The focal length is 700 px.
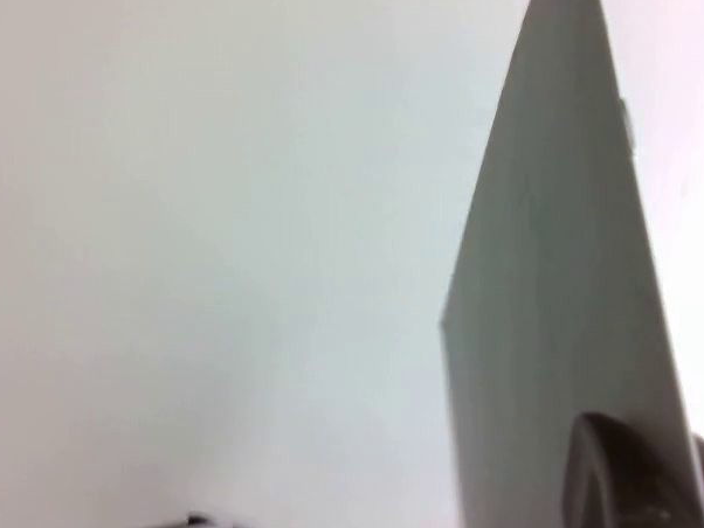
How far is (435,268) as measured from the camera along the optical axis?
0.390 metres

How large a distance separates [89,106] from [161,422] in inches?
7.06

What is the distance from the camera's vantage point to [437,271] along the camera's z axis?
1.281 ft

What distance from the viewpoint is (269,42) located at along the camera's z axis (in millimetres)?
387

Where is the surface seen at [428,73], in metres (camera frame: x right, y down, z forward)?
(0.042, -0.104, 0.388)

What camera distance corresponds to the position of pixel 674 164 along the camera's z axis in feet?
1.219

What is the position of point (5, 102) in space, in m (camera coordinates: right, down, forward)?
(-0.192, -0.090, 0.390)

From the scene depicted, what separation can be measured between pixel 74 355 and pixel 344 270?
157 millimetres

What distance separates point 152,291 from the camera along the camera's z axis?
389 mm

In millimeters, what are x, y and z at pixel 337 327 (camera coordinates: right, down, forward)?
(-8, 35, 390)

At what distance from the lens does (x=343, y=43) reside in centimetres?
38.7

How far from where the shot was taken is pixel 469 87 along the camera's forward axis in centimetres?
38.9

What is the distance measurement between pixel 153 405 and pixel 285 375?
7.5 centimetres

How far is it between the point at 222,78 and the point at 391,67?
9.2cm

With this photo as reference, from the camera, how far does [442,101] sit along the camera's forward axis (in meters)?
0.388

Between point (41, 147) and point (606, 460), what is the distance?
0.370 m

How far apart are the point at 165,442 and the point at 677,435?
1.100ft

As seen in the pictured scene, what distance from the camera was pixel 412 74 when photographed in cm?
38.7
